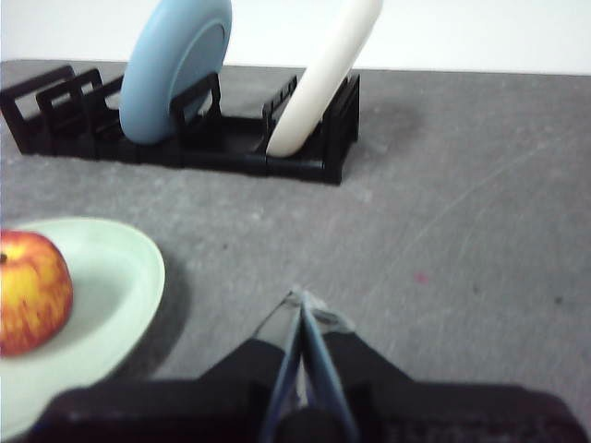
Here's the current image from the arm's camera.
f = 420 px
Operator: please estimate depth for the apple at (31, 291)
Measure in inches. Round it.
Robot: About 9 in from the camera.
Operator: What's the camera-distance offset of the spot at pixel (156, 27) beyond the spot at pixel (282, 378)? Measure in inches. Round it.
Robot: Around 11 in deeper.
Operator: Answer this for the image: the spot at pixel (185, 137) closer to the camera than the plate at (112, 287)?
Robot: No.
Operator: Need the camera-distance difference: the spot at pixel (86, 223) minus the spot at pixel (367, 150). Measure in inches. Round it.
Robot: I'd say -5 in.
